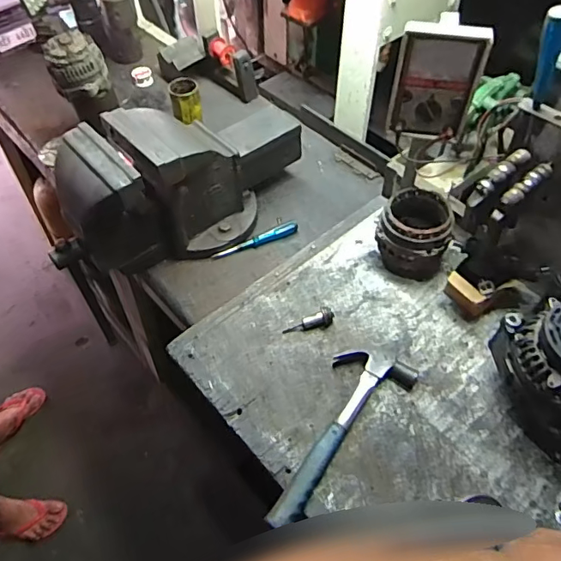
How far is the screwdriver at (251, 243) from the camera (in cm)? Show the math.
Opposite edges: (213, 258), (297, 225)
True size across the line of sight ≈ 19.8 cm
Apparent size = √((297 − 213)² + (258 − 225)²) = 90 px
Focal length ≈ 490 px
Depth = focal length × true size ÷ apparent size = 490 × 19.8 ÷ 90 = 107.8 cm
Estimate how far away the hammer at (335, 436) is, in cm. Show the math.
Opposite edges: (403, 362), (268, 524)
True size across the line of sight ≈ 32.7 cm
Apparent size = √((403 − 268)² + (524 − 362)²) = 211 px
Depth = focal length × true size ÷ apparent size = 490 × 32.7 ÷ 211 = 75.9 cm
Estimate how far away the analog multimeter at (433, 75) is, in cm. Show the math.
Opposite edges: (452, 12), (428, 135)
True size across the line of sight ≈ 19.8 cm
Apparent size = √((452 − 428)² + (135 − 12)²) = 125 px
Depth = focal length × true size ÷ apparent size = 490 × 19.8 ÷ 125 = 77.6 cm
